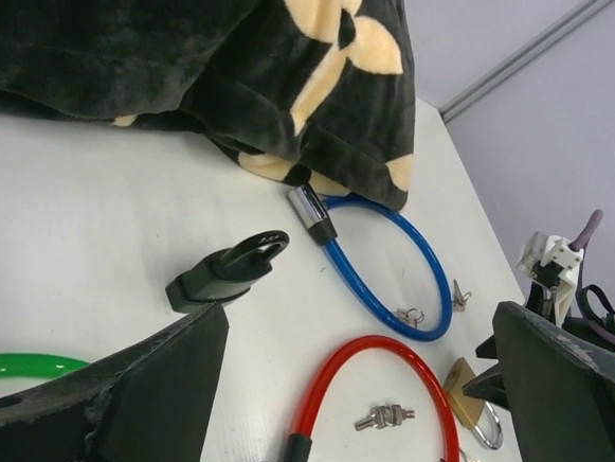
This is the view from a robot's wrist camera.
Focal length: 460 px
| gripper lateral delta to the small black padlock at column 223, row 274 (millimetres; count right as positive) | -86 |
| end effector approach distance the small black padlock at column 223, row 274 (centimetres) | 9.0 |
